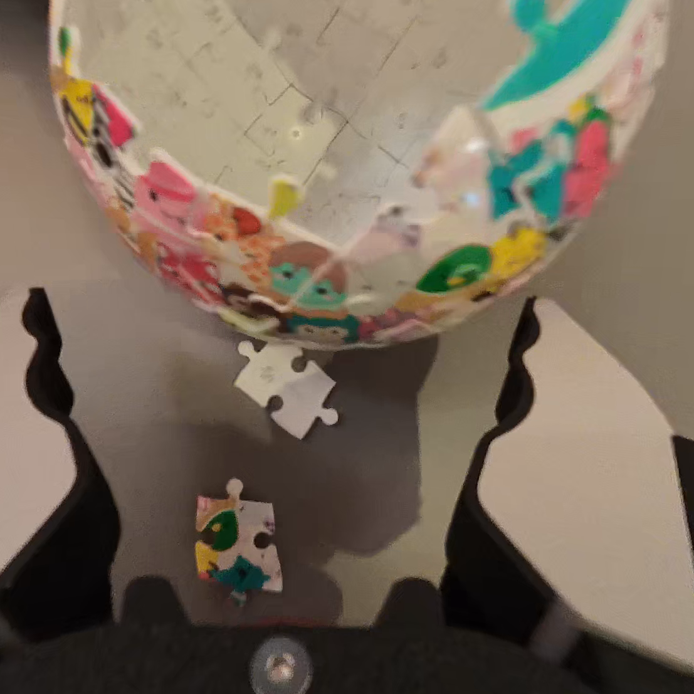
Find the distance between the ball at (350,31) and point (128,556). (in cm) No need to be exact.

17 centimeters

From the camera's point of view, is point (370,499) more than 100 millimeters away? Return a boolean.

true

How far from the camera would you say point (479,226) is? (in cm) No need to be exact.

8 centimeters

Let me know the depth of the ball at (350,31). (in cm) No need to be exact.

10 centimeters

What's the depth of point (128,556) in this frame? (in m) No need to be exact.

0.17 meters

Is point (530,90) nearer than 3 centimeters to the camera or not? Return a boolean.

false

